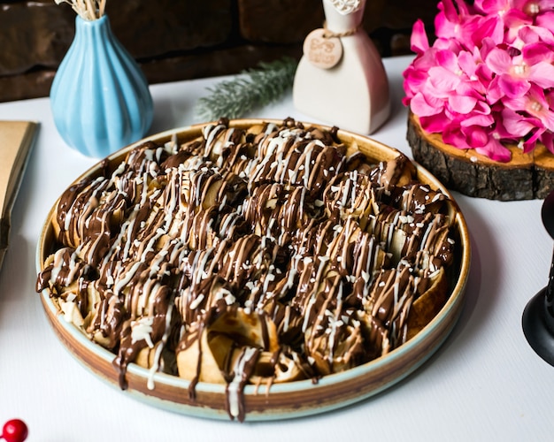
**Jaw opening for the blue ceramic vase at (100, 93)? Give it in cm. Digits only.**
7.7

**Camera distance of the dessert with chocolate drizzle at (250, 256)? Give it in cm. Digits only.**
75.4

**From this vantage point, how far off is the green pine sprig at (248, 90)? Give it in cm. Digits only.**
98.5

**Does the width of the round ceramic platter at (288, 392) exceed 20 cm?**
Yes

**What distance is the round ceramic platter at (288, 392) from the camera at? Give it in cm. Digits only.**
69.0

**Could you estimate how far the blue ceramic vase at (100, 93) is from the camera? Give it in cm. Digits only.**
89.8

